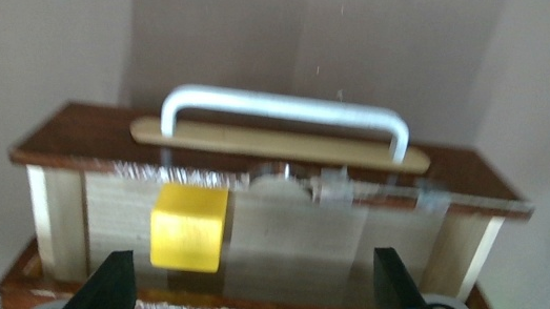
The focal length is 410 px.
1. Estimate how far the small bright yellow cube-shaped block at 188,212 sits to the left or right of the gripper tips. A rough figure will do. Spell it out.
Left by fifty-two millimetres
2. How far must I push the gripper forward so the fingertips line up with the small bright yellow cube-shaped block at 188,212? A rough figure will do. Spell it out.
One hundred fourteen millimetres
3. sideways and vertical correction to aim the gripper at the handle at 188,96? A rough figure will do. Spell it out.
Left by forty-seven millimetres and up by fifty-six millimetres
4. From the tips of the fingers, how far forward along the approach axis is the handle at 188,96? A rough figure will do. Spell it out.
One hundred two millimetres
